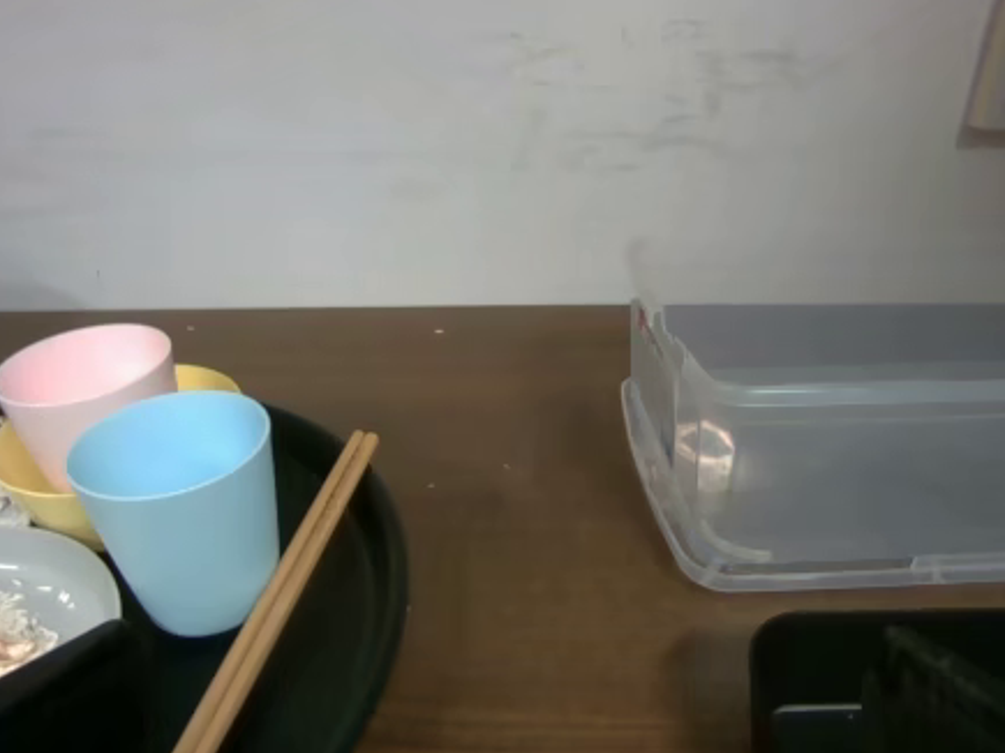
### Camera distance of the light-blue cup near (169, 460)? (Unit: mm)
Roughly 325 mm.

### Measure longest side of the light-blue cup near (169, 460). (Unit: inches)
Roughly 3.9 in.

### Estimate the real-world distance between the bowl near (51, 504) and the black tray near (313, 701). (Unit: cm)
Roughly 15.6 cm.

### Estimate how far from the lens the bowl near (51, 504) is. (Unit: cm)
Roughly 33.8 cm.

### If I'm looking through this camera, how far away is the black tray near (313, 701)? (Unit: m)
Roughly 0.287 m.

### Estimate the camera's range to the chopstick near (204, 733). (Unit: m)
Roughly 0.264 m.

